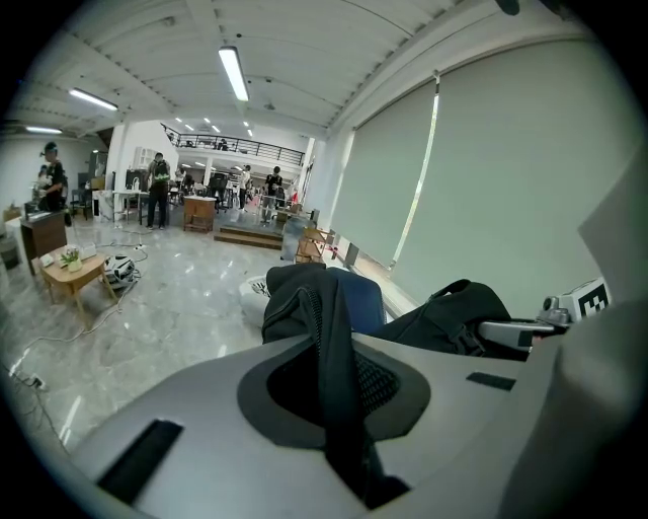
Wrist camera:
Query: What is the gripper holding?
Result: No gripper holding anything can be clearly seen in this view.
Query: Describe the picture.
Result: A fisheye view of a bright, open indoor workspace with several people standing in the background, a small wooden table with a plant on the left, large pale blinds on the right, and a grey surface with a black strap in the foreground.
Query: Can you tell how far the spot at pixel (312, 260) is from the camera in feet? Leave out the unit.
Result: 8.3
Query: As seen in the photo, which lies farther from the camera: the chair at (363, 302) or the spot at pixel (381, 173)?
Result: spot at pixel (381, 173)
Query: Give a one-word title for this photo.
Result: Workspace
